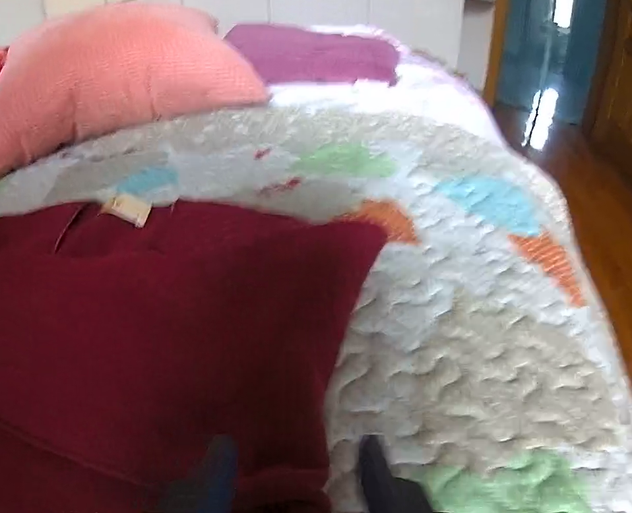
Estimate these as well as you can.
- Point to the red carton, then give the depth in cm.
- There isn't a red carton in this view.
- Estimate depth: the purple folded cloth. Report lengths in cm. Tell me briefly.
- Roughly 67 cm from the viewpoint.
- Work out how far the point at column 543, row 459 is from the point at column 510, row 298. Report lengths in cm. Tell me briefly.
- Roughly 10 cm.
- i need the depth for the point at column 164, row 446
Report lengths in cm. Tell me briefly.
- I'd estimate 15 cm.
